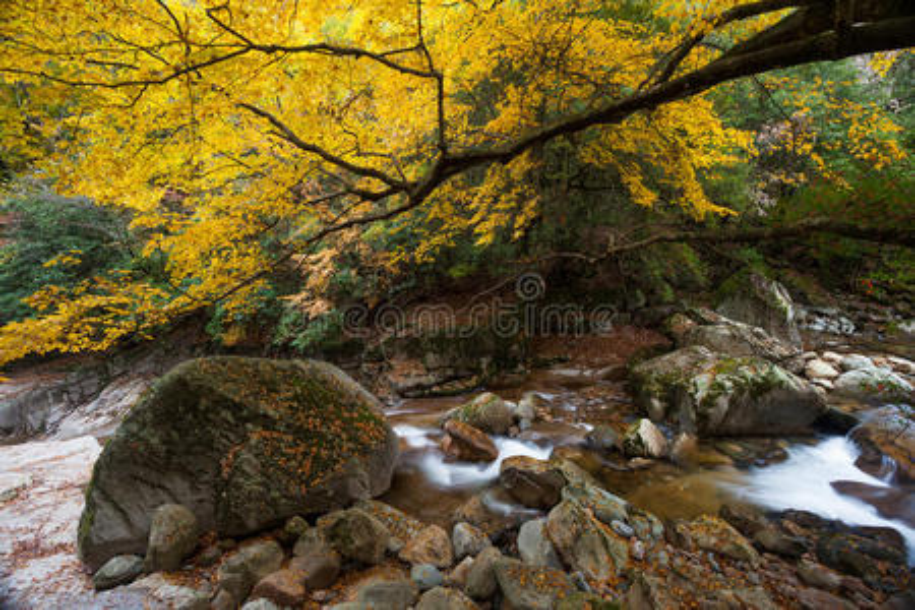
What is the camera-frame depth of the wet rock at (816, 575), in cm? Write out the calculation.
Opposite edges: (796, 569), (842, 582)
Actual size parallel to the image plane ≈ 39.8 cm
Size in pixels = √((842 - 796)² + (582 - 569)²) = 48 px
Focal length ≈ 350 px
Distance from the camera = focal length · actual size / size in pixels = 350 · 39.8 / 48 = 290.2 cm
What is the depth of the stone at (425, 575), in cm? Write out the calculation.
Opposite edges: (410, 575), (444, 575)
Actual size parallel to the image plane ≈ 28.3 cm
Size in pixels = 444 - 410 = 34 px
Distance from the camera = focal length · actual size / size in pixels = 350 · 28.3 / 34 = 291.3 cm
